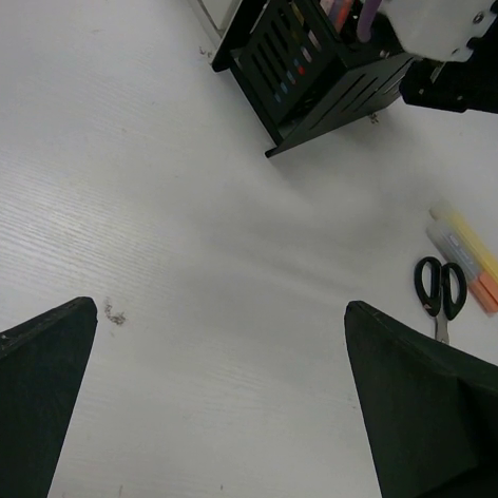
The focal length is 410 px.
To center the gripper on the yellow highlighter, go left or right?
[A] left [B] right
B
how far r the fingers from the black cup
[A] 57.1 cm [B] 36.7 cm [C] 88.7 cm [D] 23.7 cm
D
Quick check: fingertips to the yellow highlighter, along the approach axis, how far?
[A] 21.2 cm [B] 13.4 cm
A
